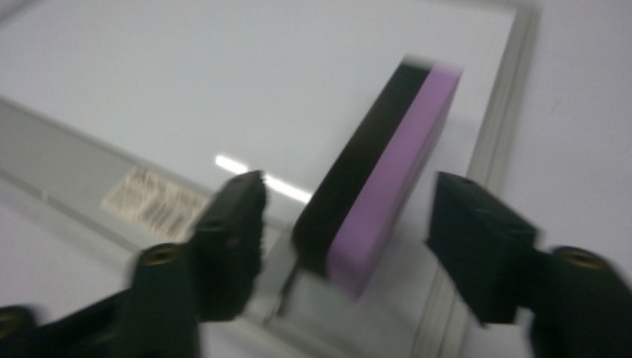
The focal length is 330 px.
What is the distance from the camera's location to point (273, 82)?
0.231 m

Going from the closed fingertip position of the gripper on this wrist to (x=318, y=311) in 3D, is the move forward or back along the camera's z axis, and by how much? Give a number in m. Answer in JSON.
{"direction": "forward", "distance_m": 0.037}

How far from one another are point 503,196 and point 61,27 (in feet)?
1.263

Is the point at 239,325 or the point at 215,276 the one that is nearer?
the point at 215,276

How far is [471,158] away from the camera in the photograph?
184 millimetres

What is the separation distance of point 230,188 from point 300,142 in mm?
118

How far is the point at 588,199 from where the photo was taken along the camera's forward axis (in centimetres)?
17.3

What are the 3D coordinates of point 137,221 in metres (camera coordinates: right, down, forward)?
(-0.095, 0.023, 0.173)

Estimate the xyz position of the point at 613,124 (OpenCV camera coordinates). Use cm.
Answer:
(18.4, -3.3, 19.8)

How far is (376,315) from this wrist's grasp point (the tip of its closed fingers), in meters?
0.067

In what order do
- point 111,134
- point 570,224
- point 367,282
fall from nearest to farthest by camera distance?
point 367,282 → point 570,224 → point 111,134

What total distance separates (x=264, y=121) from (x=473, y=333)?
164 mm

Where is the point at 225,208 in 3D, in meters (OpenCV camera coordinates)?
(-0.021, 0.007, 0.077)

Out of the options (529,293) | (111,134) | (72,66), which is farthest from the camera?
(72,66)

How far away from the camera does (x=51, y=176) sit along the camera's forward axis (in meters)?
0.195

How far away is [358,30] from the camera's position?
0.839 feet

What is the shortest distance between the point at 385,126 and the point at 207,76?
0.158 metres

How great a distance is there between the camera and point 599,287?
0.183 ft

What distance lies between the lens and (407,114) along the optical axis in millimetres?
142

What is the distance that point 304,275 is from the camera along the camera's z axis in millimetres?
158

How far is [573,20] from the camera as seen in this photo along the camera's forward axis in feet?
0.833

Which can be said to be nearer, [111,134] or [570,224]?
[570,224]

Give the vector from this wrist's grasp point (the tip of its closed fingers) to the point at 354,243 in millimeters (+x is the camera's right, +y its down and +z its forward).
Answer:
(5, 16, 1)

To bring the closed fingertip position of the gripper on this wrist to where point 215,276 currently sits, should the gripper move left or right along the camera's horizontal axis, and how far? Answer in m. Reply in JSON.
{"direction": "left", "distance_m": 0.031}

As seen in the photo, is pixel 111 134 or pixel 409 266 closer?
pixel 409 266

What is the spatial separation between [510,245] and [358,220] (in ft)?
0.187

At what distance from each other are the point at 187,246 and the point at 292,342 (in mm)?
97
